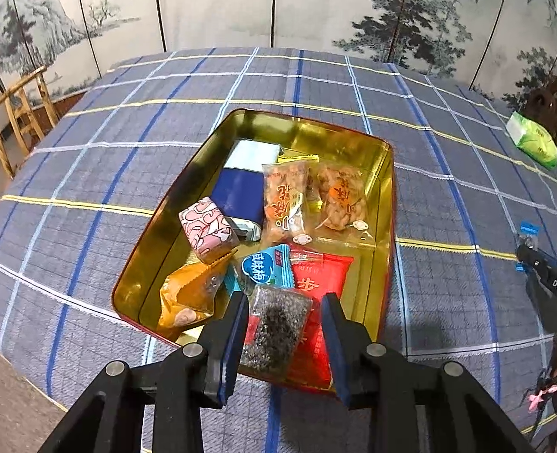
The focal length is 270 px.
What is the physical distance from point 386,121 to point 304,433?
1.320ft

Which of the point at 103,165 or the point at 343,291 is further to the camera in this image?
the point at 103,165

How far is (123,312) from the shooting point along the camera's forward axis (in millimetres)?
154

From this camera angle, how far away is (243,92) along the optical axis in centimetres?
38.5

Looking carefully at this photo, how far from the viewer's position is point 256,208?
0.23m

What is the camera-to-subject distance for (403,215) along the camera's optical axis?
25.7cm

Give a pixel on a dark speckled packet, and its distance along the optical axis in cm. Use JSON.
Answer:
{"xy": [275, 336], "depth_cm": 14.8}

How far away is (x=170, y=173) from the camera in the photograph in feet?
0.92

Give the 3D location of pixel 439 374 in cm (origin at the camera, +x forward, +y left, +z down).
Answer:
(5.9, -4.8, 4.4)

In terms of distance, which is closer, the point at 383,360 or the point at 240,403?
the point at 383,360

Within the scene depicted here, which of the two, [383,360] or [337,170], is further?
[337,170]

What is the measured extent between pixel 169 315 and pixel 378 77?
550mm

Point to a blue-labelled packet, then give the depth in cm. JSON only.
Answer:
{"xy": [266, 267], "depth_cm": 18.7}

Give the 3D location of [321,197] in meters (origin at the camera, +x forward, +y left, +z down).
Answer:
(0.243, -0.040, -0.027)

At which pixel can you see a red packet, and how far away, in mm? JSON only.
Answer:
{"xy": [322, 280], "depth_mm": 200}

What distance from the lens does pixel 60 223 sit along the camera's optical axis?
0.24 metres

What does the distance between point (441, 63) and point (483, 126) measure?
2.527 ft

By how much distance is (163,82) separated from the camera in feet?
1.37

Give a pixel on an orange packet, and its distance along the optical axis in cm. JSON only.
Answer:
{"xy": [189, 297], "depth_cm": 17.2}

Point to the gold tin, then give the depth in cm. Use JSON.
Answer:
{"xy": [389, 198], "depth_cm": 21.3}

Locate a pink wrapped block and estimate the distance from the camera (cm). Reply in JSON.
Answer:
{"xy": [206, 235], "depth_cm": 18.6}

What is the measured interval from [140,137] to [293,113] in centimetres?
22.0

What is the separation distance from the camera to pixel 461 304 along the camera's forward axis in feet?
0.66
